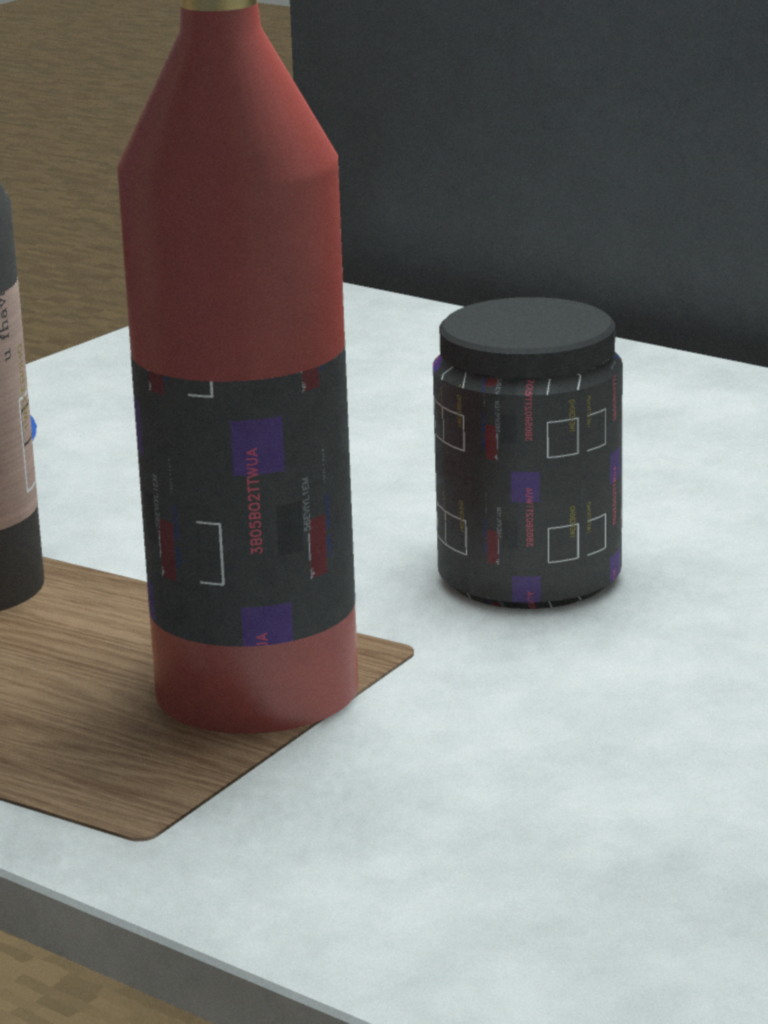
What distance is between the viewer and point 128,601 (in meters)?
1.185

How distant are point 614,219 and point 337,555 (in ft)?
1.853

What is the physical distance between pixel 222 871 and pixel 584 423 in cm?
29.3

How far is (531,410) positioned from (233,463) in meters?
0.172

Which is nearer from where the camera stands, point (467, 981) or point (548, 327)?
point (467, 981)

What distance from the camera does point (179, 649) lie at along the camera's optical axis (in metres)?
1.052

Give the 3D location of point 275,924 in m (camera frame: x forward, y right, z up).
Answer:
(0.916, -0.039, -0.149)

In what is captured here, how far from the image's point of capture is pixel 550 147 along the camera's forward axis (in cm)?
156.5

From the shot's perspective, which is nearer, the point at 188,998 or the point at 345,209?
the point at 188,998

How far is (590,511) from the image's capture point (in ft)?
3.777

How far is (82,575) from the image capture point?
3.986 feet

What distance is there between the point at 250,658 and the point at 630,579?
231 millimetres

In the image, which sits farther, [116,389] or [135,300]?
[116,389]

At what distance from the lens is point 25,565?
1183 mm

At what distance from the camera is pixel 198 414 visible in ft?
3.293

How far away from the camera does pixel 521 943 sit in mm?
899

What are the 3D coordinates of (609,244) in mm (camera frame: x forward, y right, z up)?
(1560, 139, 165)

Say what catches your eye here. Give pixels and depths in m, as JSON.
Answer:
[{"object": "bottle", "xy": [239, 384], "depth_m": 0.997}]
